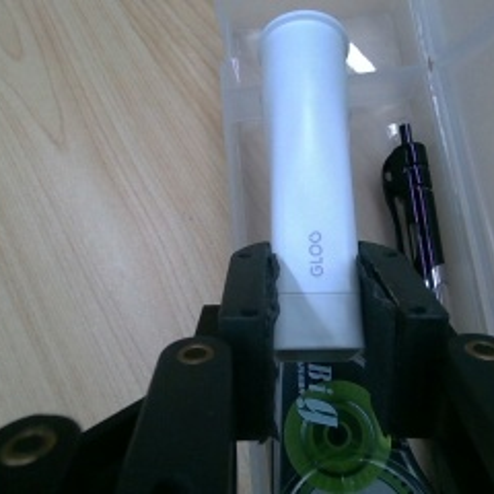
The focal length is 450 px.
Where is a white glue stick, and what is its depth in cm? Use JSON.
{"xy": [311, 173], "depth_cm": 10.1}
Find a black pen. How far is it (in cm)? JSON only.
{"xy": [416, 200], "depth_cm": 15.3}
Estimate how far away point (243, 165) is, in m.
0.169
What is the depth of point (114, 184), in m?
0.171
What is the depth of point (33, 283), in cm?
16.4
